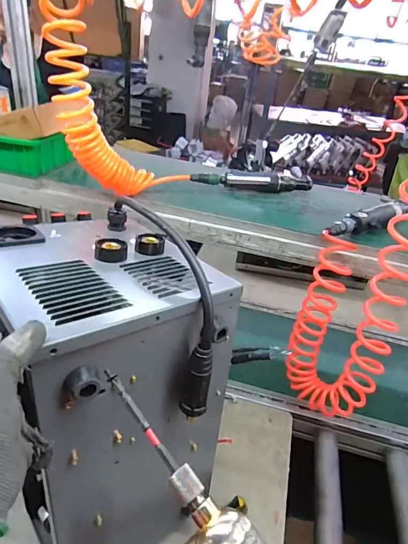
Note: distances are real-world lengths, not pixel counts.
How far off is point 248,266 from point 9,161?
798mm

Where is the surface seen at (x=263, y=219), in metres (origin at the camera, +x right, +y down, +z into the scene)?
(0.117, -0.103, 0.761)

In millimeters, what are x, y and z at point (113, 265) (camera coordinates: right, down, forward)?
(-105, -7, 446)

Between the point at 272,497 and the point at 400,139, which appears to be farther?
the point at 400,139

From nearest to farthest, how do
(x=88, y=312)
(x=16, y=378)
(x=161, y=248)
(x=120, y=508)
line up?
(x=16, y=378)
(x=88, y=312)
(x=161, y=248)
(x=120, y=508)

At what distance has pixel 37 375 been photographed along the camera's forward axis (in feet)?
1.043

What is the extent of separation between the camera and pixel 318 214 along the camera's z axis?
783 mm

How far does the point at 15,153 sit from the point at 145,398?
1.920 ft

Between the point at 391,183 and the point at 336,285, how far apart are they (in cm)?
188.9

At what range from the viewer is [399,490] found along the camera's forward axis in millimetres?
723

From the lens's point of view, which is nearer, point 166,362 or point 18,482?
point 18,482

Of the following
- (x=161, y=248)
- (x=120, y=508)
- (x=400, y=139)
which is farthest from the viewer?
(x=400, y=139)

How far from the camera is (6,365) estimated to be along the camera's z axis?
27.1cm

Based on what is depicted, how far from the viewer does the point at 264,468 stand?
71.5 centimetres

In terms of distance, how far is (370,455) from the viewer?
83.1 cm

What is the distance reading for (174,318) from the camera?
388mm

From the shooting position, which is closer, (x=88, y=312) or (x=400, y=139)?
(x=88, y=312)

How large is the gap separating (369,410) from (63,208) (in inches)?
31.89

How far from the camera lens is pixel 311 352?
2.480ft

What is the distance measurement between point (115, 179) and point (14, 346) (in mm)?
437

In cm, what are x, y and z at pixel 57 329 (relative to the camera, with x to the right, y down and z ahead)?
(-12.2, 4.8, 32.1)

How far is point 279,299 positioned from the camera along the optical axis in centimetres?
116.7

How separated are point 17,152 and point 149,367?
568mm
